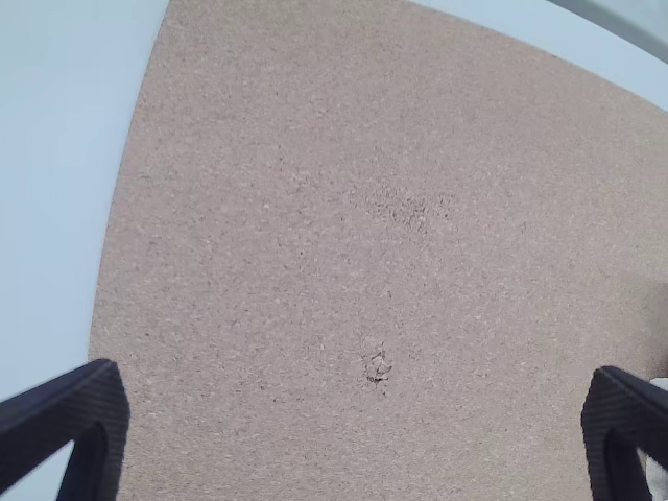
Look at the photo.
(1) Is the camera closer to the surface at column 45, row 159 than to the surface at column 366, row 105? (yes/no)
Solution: Yes
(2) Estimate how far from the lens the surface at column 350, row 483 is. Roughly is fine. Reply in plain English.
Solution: Depth: 9 inches.
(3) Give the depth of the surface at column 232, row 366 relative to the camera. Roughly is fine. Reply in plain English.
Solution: Its depth is about 9 inches.
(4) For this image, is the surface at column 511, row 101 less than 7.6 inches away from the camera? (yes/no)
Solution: No
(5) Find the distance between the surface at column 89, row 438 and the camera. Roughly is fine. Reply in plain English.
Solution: It's about 3 inches away.
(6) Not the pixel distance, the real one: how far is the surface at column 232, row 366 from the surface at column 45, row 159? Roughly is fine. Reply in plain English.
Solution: Estimated: 5 inches.
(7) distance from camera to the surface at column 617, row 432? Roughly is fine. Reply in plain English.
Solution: About 3 inches.
